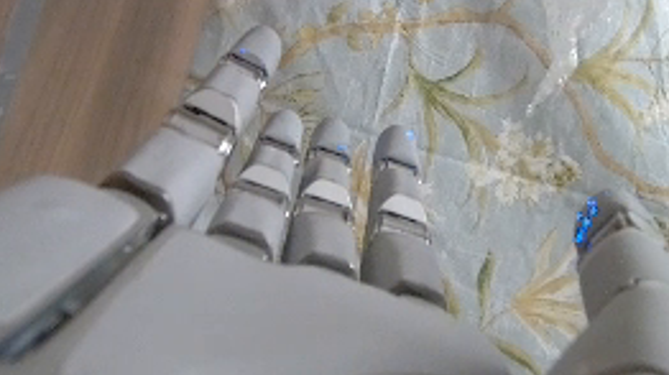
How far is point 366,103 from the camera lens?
51.1 cm

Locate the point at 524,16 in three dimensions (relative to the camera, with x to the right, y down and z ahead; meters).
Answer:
(0.176, -0.146, 0.503)

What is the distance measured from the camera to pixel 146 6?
37.7cm

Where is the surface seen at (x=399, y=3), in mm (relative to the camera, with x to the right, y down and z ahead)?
(61, -158, 511)

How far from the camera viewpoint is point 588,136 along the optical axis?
0.510 m

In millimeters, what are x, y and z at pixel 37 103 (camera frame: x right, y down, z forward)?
(-143, -39, 282)

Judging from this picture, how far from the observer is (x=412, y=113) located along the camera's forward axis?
0.514m

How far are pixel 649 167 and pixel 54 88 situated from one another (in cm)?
48.6

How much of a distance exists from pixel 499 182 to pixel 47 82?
14.87 inches

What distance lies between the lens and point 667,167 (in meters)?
0.512

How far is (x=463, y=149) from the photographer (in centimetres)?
51.7

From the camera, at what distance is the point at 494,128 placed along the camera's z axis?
1.694 ft

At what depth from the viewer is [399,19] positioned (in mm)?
511

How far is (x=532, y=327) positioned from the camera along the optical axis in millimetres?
524

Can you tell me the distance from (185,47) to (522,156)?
31.4 centimetres

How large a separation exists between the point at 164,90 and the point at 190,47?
55 mm
